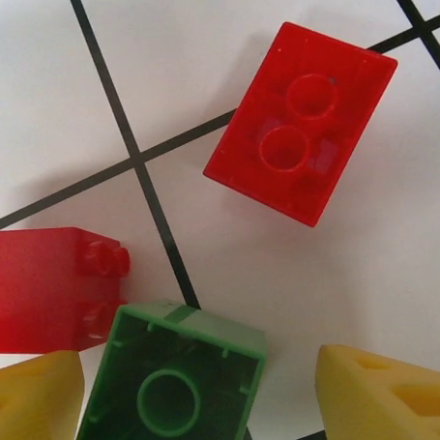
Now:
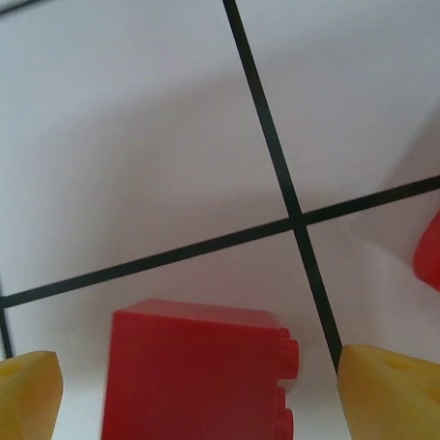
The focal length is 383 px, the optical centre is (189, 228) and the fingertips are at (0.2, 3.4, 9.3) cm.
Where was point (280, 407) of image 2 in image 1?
[108, 300]
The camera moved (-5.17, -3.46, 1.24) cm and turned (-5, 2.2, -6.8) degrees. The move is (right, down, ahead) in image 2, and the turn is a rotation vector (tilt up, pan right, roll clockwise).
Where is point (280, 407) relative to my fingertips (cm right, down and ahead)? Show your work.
Match in image 1: (108, 300)
Lens distortion: small
Corrected for the turn = (108, 300) rotated by (5, -2.2, 6.8) degrees = (88, 256)
Parallax in x = 88 − 280 = -192 px
Pixels from centre = 88 − 189 = -101 px
Depth = (focal length × move right − pixels from centre × move ahead) / parallax = (383 × (-5.17) − (-101) × 1.24) / (-192) = (-1980.11 − (-125.24)) / (-192) = -1854.87 / (-192) = 9.7 cm
Right of the camera = (x − centre x) × depth / focal length = (280 − 189) × 9.7 / 383 = 2.3 cm
Down from the camera = (y − centre y) × depth / focal length = (407 − 228) × 9.7 / 383 = 4.5 cm
From the fingertips = (right, down, depth) − fingertips = (2.3, 4.5, 9.7) − (0.2, 3.4, 9.3) = (2.1, 1.1, 0.4) cm
Between the fingers? maybe
